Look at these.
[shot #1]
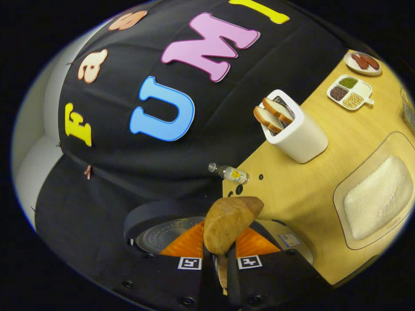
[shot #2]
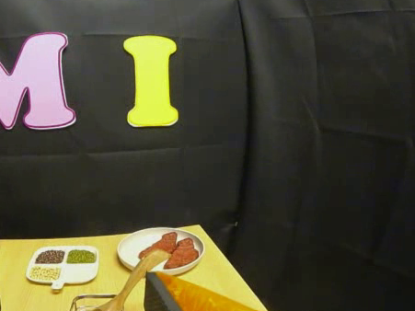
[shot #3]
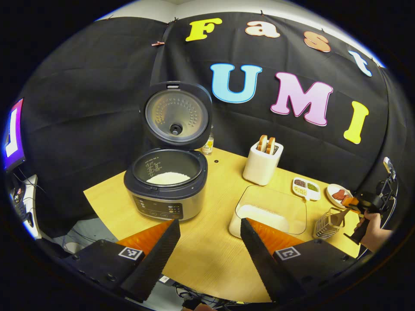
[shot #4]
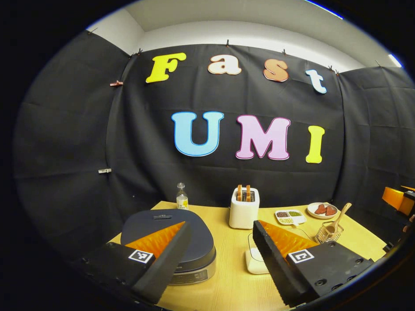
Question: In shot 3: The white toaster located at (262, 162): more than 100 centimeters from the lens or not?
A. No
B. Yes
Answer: A

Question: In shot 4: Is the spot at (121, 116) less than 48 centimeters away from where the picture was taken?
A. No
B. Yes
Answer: A

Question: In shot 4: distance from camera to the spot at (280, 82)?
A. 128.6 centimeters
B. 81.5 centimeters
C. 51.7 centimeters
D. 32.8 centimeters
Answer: B

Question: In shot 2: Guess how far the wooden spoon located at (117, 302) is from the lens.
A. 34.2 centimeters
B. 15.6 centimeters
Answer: A

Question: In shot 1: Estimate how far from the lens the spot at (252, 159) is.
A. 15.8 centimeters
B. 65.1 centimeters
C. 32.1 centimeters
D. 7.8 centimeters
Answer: B

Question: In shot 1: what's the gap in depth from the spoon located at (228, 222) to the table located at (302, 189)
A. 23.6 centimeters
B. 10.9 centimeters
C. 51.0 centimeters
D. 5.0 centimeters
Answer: A

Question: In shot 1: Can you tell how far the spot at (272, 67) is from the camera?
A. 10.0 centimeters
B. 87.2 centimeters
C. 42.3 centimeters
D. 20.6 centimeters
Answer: C

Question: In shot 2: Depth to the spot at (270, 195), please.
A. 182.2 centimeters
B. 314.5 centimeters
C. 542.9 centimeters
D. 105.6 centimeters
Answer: D

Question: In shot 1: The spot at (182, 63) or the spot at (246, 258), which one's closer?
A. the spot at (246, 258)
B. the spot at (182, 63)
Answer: A

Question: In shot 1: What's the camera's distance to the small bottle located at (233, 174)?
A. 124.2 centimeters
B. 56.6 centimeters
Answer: B

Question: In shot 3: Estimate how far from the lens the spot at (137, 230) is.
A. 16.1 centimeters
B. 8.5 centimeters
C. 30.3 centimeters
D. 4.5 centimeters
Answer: C

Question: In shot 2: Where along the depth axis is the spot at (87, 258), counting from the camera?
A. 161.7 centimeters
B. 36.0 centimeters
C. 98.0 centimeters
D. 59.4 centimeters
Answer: D

